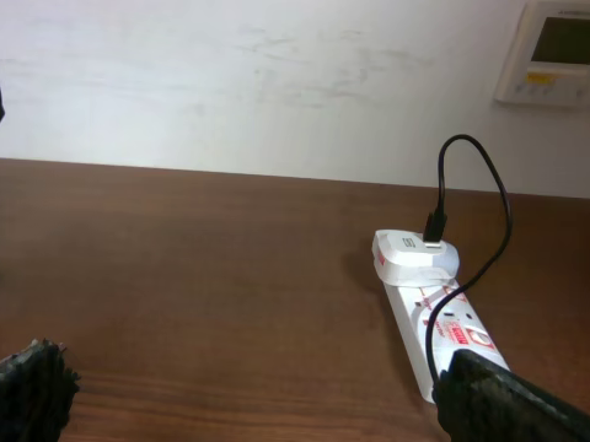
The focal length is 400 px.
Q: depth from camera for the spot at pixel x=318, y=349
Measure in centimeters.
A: 32.5 centimetres
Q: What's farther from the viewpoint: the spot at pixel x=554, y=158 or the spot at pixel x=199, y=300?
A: The spot at pixel x=554, y=158
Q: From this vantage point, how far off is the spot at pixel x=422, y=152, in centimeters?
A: 62.4 centimetres
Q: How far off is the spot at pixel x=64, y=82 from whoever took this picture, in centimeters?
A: 53.6 centimetres
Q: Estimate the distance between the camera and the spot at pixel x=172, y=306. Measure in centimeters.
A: 34.5 centimetres
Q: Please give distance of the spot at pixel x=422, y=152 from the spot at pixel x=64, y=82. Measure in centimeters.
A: 53.5 centimetres
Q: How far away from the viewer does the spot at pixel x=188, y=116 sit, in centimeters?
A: 57.2 centimetres
